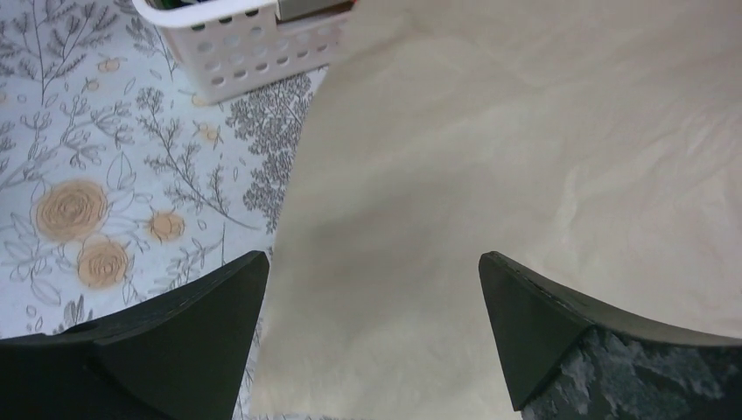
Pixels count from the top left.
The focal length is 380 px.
Query: If we cropped this photo down to only its left half, would the part of the paper seen at column 524, row 126 still be in it?
Result: no
Query: Which direction of camera yaw, left or right, would bring the white basket seen at column 238, row 52 closer to the middle of the image?
Result: left
